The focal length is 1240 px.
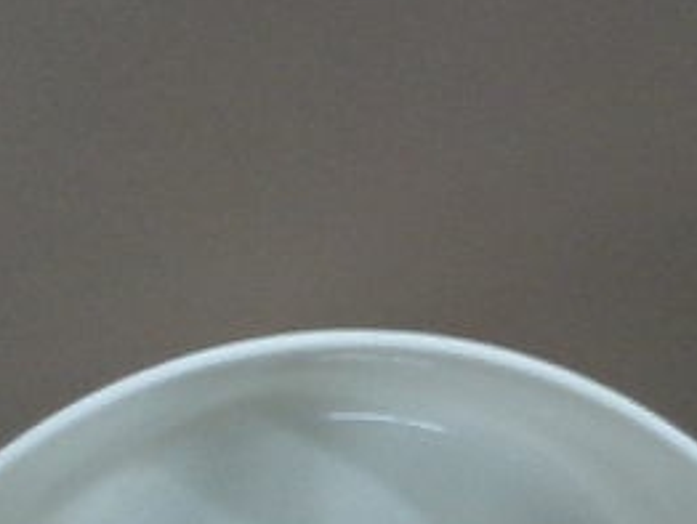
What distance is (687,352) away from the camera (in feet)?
0.59

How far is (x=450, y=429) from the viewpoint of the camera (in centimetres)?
17.5

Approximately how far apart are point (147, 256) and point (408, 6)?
5.2cm

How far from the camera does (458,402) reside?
0.17 meters

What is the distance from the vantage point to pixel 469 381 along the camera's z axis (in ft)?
0.56

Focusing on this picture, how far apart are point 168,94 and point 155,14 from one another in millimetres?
12

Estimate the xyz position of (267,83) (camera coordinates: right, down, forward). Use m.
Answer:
(-0.012, -0.026, 0.177)

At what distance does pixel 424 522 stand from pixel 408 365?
24 millimetres

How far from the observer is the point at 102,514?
0.575 ft

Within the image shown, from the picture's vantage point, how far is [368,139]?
0.583 feet

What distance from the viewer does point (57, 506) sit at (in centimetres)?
17.4

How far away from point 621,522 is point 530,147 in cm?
5.4

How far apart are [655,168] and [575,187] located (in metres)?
0.01

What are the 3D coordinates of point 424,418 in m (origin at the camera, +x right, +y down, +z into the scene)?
(0.011, 0.022, 0.175)

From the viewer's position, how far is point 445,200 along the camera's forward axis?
0.18 m

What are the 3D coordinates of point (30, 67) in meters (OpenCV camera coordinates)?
(-0.045, -0.028, 0.177)

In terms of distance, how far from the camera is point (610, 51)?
177 mm
